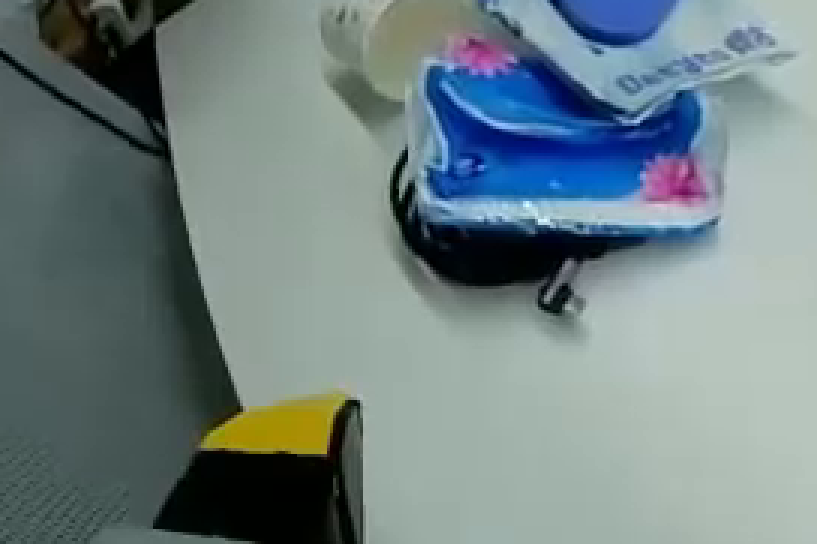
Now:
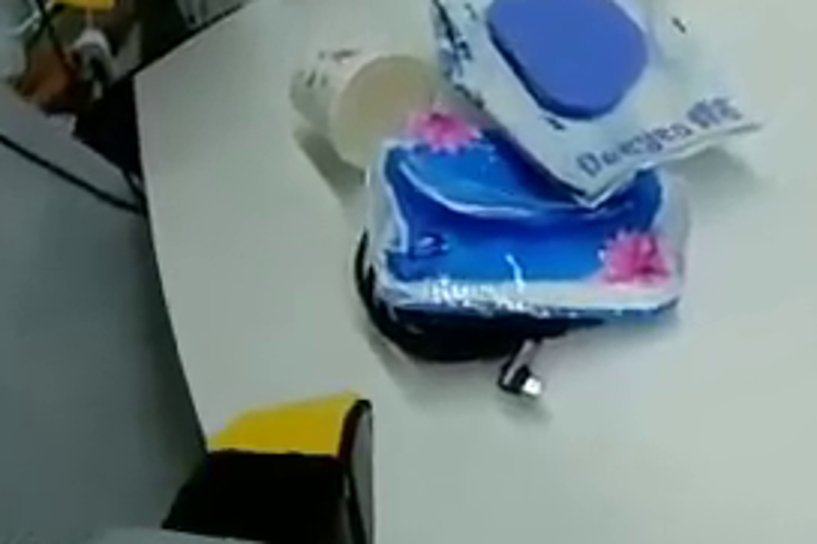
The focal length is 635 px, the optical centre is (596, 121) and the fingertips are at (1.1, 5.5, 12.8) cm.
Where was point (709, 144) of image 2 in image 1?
[744, 70]
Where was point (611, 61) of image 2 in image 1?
out of view
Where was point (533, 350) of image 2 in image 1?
[573, 269]
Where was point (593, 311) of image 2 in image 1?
[634, 229]
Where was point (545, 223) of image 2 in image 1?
[585, 142]
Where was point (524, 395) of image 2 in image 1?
[563, 314]
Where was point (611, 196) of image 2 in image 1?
[650, 116]
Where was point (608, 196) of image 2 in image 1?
[647, 116]
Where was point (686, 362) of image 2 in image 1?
[723, 285]
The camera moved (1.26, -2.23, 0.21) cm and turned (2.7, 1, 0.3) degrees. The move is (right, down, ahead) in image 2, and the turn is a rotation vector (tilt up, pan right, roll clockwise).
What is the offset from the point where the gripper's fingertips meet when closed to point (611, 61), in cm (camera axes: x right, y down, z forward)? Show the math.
Same point in image 1: out of view, so can't triangulate
Depth by eye: about 33.7 cm
Right of the camera = (x - centre x) * depth / focal length = (611 - 596) * 33.7 / 635 = 0.8 cm
Down from the camera = (y - centre y) * depth / focal length = (61 - 121) * 33.7 / 635 = -3.2 cm
Offset = (right, down, depth) - fingertips = (0.8, -3.2, 33.7) - (1.1, 5.5, 12.8) = (-0.3, -8.7, 20.9) cm
Would the fingertips close on that exact spot? no
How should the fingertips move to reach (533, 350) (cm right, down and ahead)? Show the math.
Same point in image 1: (573, 269)
Lens distortion: too large to triangulate
Depth by eye: about 25.3 cm
Right of the camera: about -2.7 cm
Down from the camera: about 9.6 cm
Offset = (right, down, depth) - fingertips = (-2.7, 9.6, 25.3) - (1.1, 5.5, 12.8) = (-3.8, 4.1, 12.5) cm
Would the fingertips close on that exact spot? no
